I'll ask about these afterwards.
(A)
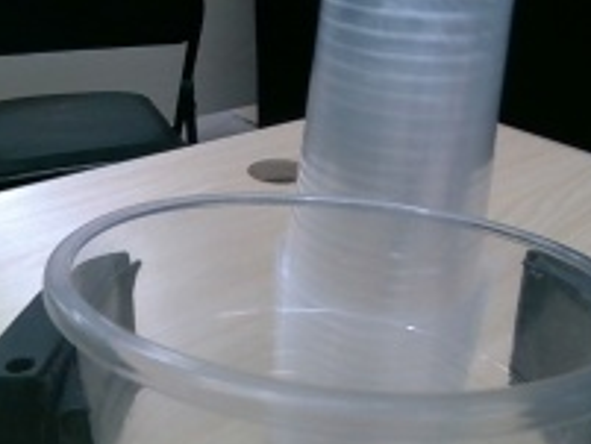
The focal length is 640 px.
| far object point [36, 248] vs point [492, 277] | point [36, 248] |
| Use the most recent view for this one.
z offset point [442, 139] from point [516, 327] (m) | 0.06 |
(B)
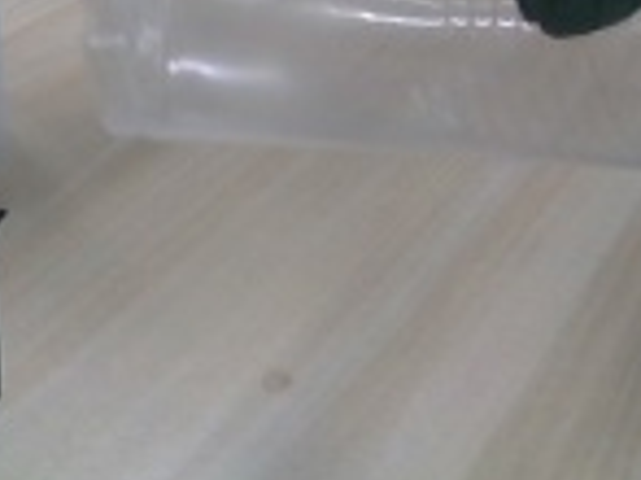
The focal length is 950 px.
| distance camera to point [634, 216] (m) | 0.26 |
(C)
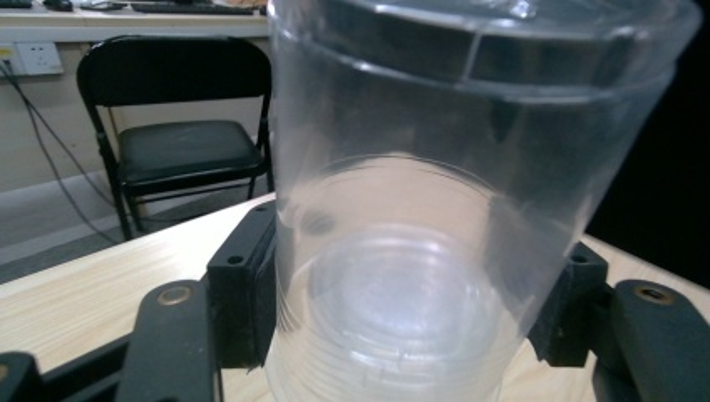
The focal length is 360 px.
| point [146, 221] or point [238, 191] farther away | point [238, 191] |
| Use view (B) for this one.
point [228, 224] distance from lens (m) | 0.24 |
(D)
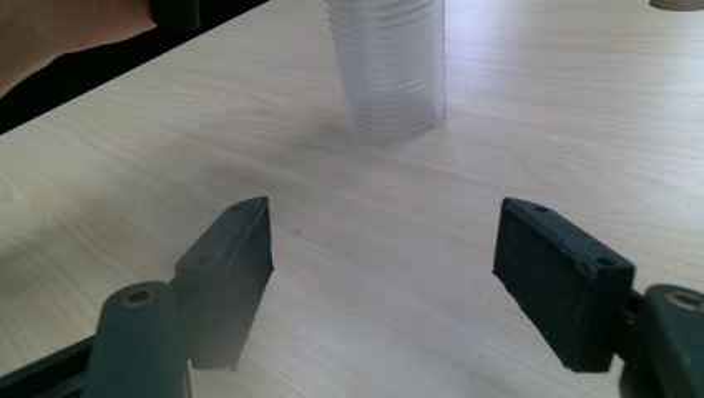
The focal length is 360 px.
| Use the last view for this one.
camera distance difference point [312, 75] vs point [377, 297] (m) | 0.19 |
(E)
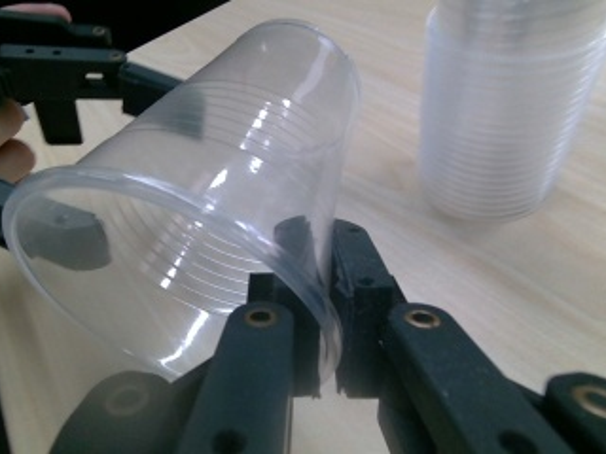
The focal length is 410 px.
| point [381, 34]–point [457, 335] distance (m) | 0.36 |
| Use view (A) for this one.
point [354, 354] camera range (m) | 0.14 |
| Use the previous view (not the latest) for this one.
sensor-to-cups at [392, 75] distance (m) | 0.21 |
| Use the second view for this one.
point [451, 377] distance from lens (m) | 0.21 |
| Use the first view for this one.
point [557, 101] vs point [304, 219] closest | point [304, 219] |
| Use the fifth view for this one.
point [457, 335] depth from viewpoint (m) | 0.07 |
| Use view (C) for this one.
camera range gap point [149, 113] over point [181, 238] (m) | 0.84 |
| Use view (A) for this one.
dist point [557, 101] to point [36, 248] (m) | 0.86 |
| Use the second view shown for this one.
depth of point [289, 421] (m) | 0.20 |
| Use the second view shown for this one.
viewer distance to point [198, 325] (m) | 0.21 |
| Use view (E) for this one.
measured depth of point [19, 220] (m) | 0.09 |
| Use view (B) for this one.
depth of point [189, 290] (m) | 0.22 |
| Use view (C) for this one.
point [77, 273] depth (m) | 0.32 |
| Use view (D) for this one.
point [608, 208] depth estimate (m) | 0.17 |
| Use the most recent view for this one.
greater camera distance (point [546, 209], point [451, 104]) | point [546, 209] |
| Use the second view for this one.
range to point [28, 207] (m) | 0.23 |
